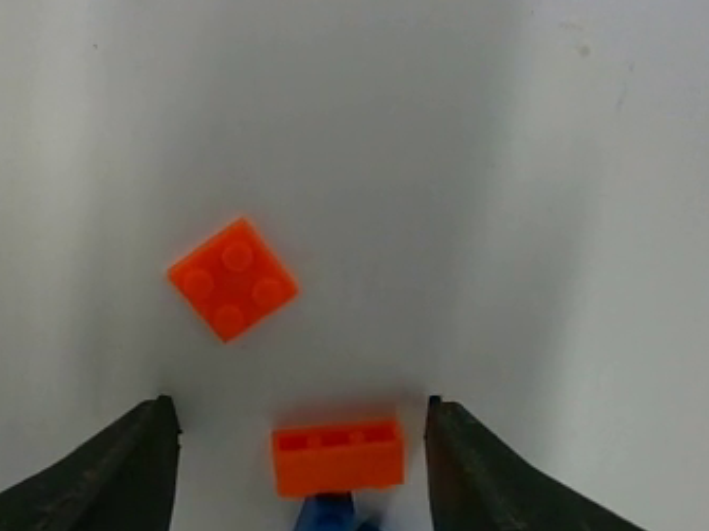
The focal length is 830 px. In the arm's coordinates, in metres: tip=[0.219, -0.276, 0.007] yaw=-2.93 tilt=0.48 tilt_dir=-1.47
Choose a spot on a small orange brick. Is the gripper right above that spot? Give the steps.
Small orange brick: pixel (231, 278)
Going straight down, the gripper lands at: (298, 408)
Offset right in the image ≈ -0.010 m
Offset up in the image ≈ 0.028 m
Image right, in the arm's axes = (cos(yaw), sin(yaw)) = (cos(-2.93), sin(-2.93)) = (-0.978, -0.210)
Image up, in the arm's axes = (-sin(yaw), cos(yaw)) = (0.210, -0.978)
Move = offset right × image right + offset up × image up = -0.010 × (-0.978, -0.210) + 0.028 × (0.210, -0.978) = (0.016, -0.025) m
New position = tip + move = (0.219, -0.276) + (0.016, -0.025) = (0.235, -0.301) m
Distance to move = √(0.016² + (-0.025)²) = 0.030 m
Lined up (within 0.02 m)? 0.030 ≥ 0.02, so no
